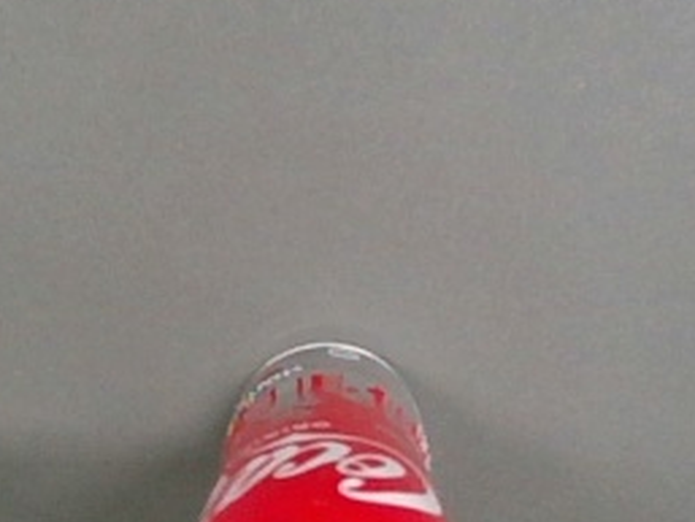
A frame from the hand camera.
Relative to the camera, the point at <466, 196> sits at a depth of 286 mm.
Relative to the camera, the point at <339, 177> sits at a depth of 283 mm.
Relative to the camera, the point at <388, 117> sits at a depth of 282 mm.
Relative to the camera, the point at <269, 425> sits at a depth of 215 mm.
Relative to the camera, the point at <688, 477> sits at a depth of 301 mm.
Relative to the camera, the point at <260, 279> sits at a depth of 285 mm.
